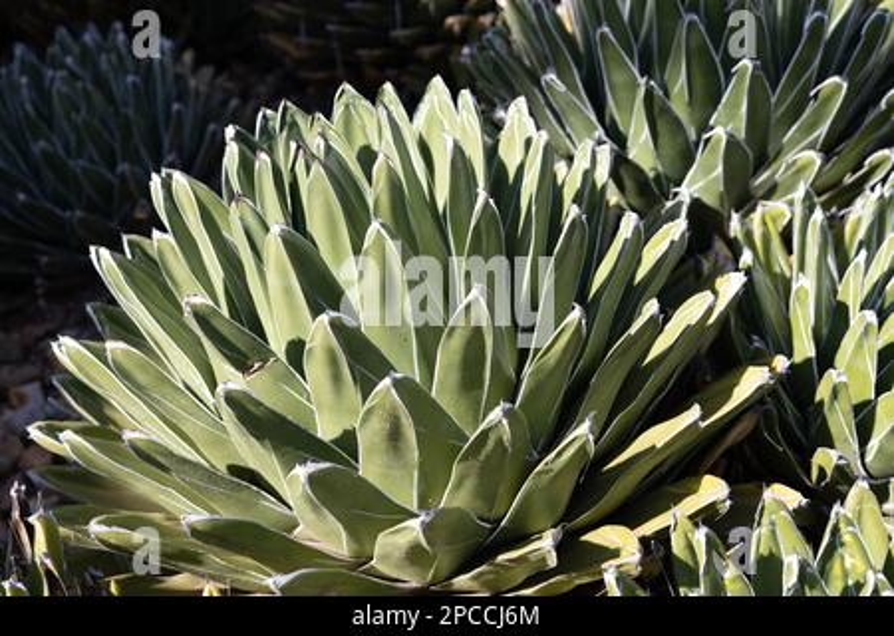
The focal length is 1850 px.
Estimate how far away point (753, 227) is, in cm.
132.5
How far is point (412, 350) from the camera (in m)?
1.156
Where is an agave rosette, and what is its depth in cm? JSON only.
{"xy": [378, 402], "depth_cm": 109.5}
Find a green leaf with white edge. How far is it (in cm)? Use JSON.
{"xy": [177, 549], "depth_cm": 118.1}
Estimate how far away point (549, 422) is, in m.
1.168
